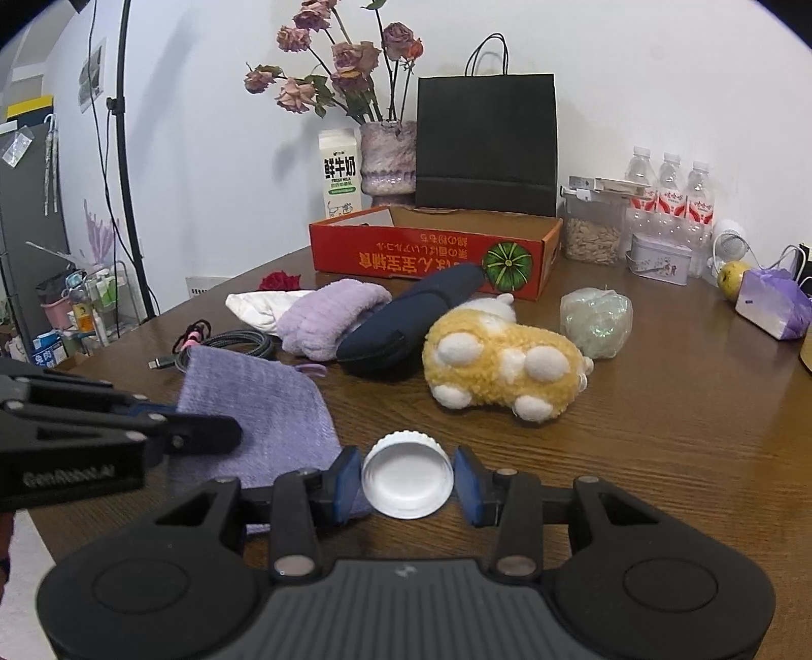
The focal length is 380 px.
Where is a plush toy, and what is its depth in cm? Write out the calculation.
Position in the image: (480, 358)
Edges: (438, 320), (558, 415)
Apparent size = √((558 - 438)² + (415 - 320)²) = 153 px
Physical size ≈ 9.3 cm
Depth = focal length × physical size / apparent size = 380 × 9.3 / 153 = 23.1 cm
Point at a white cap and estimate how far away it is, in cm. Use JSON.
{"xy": [407, 475], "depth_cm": 15.3}
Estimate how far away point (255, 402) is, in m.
0.20
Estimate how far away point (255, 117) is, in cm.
80.0
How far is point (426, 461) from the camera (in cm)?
15.1
